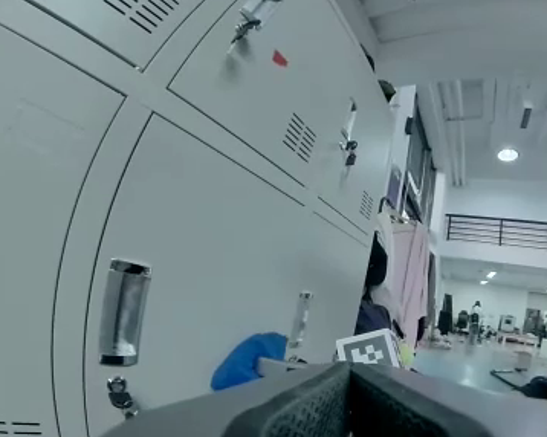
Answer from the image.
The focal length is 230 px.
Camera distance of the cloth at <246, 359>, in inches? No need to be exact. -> About 12 in from the camera.
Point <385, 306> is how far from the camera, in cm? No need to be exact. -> Depth: 97 cm.
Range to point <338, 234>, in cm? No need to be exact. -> It's 49 cm away.
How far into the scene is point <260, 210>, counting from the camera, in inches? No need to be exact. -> Around 14 in.
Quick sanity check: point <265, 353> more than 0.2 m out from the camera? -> Yes
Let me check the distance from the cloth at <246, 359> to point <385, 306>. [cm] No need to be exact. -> My estimate is 91 cm.
